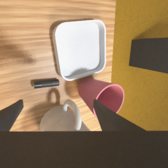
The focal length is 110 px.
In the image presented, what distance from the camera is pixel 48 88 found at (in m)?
0.222

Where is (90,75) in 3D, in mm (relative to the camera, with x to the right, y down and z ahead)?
(15, -21, 273)

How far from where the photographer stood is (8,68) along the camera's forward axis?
0.169 m

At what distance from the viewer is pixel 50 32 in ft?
0.616

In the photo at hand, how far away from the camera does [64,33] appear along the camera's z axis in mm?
200

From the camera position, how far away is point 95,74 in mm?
280

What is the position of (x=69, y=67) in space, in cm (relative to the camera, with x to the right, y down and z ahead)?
(-3.1, -3.6, 23.0)

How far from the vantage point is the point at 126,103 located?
1962 millimetres

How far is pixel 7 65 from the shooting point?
0.166m

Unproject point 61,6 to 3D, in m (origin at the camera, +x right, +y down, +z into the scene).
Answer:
(-0.042, -0.141, 0.183)

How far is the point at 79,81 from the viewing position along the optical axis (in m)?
0.259

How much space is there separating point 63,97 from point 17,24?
0.170 meters

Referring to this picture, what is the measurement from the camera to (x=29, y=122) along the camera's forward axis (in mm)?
224
